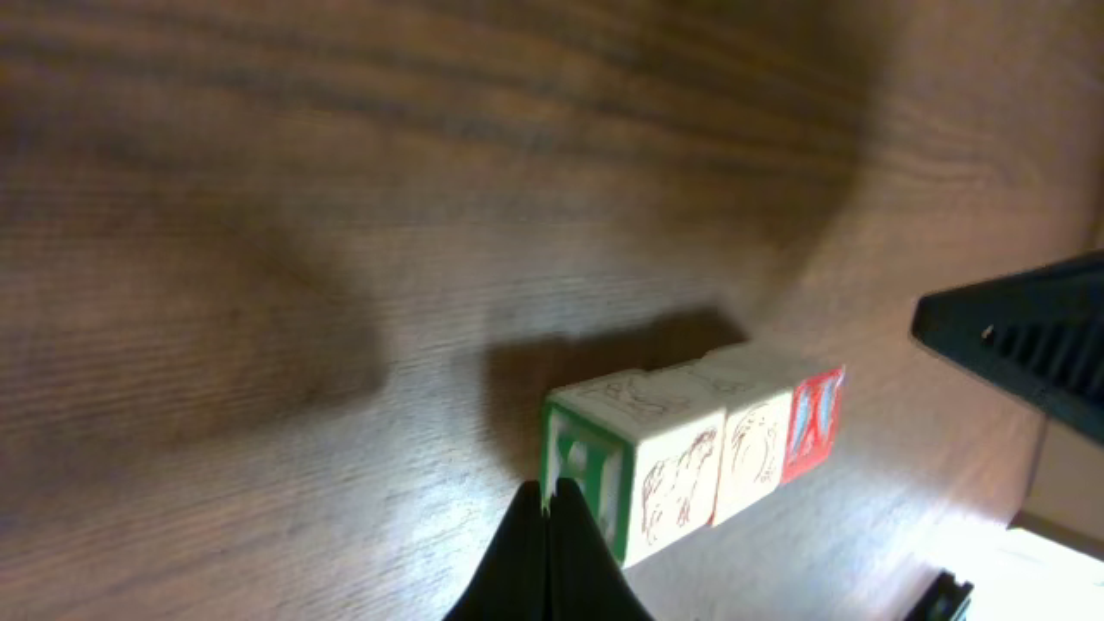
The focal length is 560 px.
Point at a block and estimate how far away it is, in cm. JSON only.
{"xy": [633, 425], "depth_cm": 11.7}
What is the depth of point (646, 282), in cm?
15.0
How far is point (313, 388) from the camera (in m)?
0.10
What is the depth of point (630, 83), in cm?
13.3
